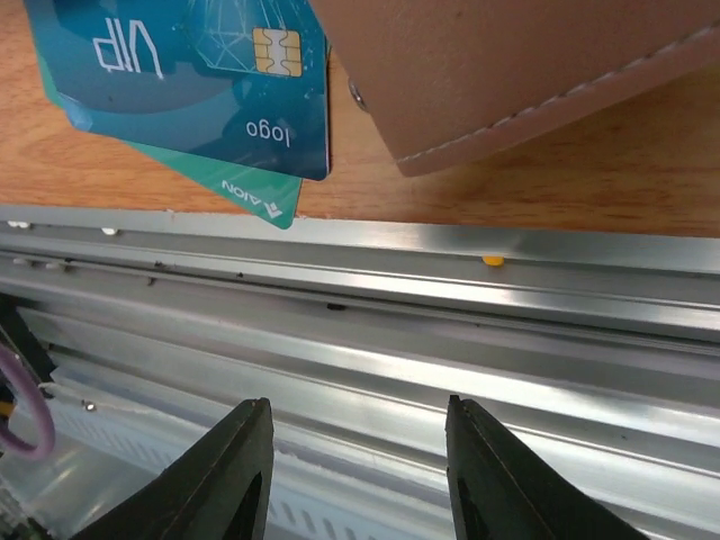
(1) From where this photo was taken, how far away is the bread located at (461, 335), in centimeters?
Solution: Not in this picture.
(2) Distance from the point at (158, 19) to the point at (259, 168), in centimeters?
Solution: 3.9 cm.
